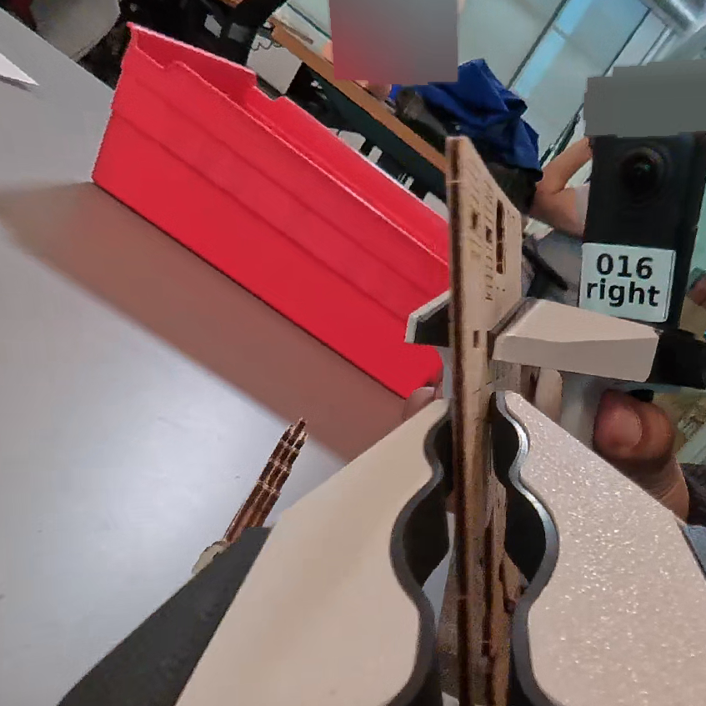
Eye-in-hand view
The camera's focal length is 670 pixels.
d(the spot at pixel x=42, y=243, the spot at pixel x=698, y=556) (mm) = 395
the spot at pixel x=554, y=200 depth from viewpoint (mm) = 2079
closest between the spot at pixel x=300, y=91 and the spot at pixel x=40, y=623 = spot at pixel x=40, y=623
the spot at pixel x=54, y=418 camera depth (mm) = 289
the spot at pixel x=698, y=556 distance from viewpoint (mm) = 79
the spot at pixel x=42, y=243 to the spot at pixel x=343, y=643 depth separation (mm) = 335
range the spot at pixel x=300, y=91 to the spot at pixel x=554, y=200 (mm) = 781
